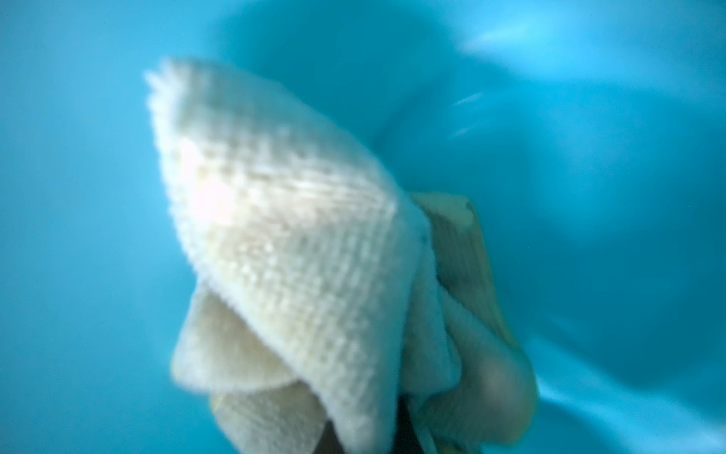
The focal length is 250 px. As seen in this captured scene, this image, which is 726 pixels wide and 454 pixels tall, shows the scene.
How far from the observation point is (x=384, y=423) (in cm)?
6.6

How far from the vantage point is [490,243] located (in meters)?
0.09

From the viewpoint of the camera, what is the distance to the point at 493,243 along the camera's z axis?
0.09 m

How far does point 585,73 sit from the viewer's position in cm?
5.8

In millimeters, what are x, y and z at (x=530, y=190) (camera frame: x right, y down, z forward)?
(51, -9, 79)

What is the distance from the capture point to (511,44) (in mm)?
59

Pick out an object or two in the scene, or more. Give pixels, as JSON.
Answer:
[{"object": "pale weave", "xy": [283, 244]}]

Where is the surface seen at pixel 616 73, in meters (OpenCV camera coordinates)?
(0.055, -0.031, 0.056)

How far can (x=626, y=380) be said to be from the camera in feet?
0.28

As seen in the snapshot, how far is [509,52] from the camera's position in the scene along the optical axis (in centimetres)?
6.0

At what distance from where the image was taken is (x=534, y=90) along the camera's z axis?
6.6cm
